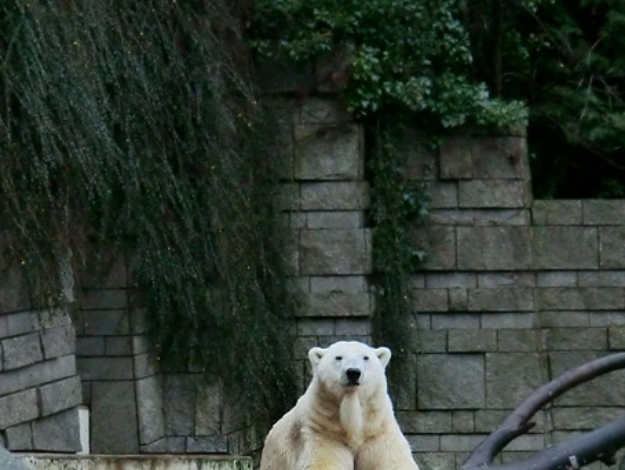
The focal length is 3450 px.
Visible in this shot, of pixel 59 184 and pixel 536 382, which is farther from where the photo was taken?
pixel 536 382

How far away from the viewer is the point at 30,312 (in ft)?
59.2

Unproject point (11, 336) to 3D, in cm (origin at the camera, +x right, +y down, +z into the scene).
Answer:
(-154, 52, 1763)

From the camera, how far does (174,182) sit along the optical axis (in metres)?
19.7

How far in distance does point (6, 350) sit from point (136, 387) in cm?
290

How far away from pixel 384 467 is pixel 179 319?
25.0 feet

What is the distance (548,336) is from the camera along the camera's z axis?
73.6 ft

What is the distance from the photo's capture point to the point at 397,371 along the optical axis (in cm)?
2205

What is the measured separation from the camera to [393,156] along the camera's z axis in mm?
21953

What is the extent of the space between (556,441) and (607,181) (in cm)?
281

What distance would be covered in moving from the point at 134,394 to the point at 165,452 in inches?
26.8

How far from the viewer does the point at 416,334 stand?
72.8 feet

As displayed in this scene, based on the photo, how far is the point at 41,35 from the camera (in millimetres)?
16857

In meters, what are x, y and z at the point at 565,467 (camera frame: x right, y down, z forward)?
(1.01, 0.93, 13.76)

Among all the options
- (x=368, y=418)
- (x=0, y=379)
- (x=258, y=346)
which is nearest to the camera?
(x=368, y=418)

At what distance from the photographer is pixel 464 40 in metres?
22.3

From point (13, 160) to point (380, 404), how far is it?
4.00 m

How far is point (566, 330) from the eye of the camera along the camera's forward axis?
2241 centimetres

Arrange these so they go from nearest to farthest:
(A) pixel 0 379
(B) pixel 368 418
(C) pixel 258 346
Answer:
1. (B) pixel 368 418
2. (A) pixel 0 379
3. (C) pixel 258 346

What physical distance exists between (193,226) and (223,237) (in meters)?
0.31

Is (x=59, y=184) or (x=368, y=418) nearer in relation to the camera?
(x=368, y=418)

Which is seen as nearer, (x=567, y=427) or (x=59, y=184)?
(x=59, y=184)

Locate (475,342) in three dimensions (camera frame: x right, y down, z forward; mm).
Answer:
(1050, 692, 22227)
